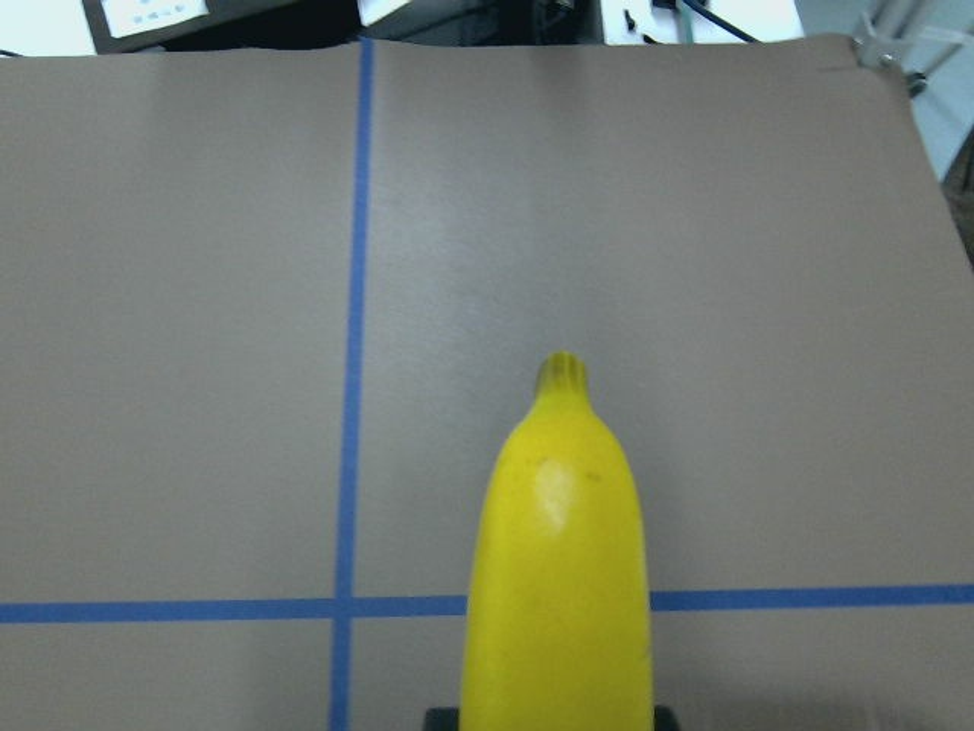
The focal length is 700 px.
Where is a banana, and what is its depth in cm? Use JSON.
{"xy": [556, 654], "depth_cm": 12.1}
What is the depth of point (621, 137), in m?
0.501
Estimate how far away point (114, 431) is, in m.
0.439
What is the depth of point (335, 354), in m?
0.449
